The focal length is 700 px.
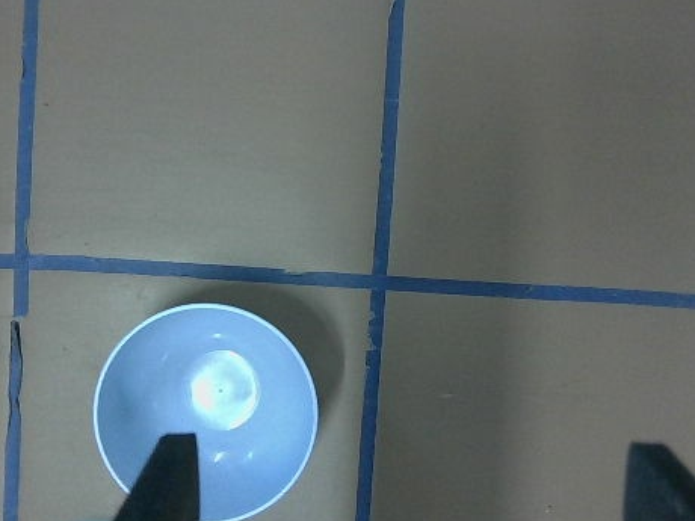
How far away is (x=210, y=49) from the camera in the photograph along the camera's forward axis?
1.514 ft

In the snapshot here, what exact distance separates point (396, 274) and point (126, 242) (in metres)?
0.186

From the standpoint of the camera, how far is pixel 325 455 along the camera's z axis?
0.492 meters

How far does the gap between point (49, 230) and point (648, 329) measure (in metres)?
0.413

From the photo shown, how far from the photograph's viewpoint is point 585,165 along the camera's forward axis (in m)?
0.471

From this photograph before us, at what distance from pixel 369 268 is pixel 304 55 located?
5.90 inches

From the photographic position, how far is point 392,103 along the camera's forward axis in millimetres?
466

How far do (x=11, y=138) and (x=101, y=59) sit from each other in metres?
0.082

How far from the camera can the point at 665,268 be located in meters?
0.478

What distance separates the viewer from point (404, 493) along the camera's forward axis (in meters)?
0.494

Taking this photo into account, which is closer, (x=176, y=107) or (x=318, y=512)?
(x=176, y=107)

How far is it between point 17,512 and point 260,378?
199 millimetres

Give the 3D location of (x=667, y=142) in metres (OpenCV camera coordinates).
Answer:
(0.213, -0.079, 0.470)

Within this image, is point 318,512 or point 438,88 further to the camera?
point 318,512

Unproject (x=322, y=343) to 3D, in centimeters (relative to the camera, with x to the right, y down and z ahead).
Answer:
(-1.7, 5.7, 48.4)

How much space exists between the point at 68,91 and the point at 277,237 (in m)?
0.172

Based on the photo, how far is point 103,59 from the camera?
0.461 metres

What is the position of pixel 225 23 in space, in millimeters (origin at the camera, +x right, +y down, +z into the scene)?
(-81, -158, 460)

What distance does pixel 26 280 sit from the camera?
47.6cm

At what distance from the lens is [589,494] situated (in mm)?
493

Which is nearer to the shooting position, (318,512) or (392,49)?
(392,49)
